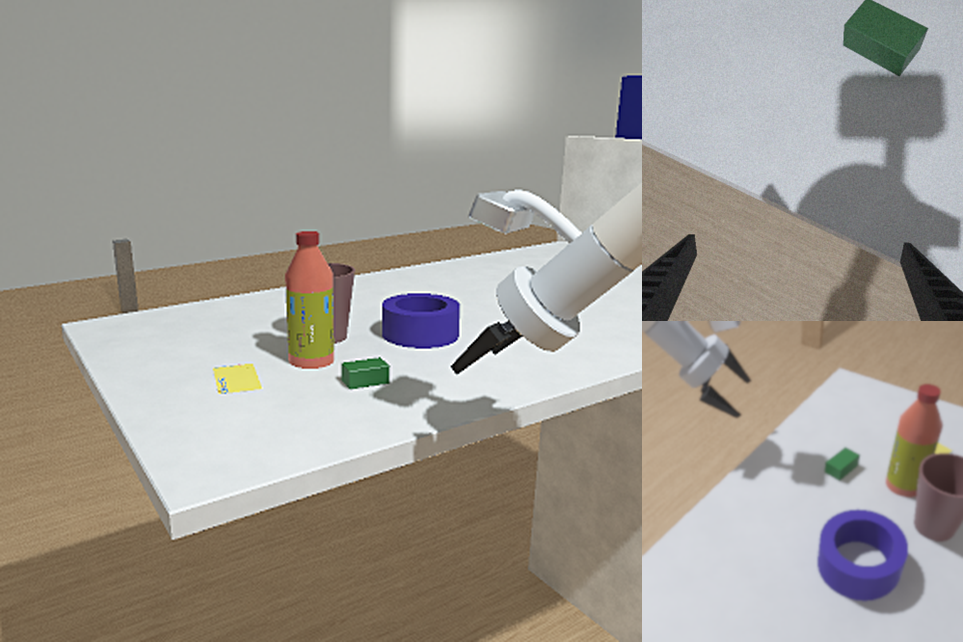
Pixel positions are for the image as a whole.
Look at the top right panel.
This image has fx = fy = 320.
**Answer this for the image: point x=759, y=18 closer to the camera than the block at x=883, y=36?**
nope

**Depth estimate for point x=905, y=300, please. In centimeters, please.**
103.8

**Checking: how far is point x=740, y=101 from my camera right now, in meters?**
0.258

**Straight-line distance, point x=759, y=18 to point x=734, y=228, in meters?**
0.980

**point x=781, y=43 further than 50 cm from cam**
nope

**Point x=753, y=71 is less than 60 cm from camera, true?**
yep

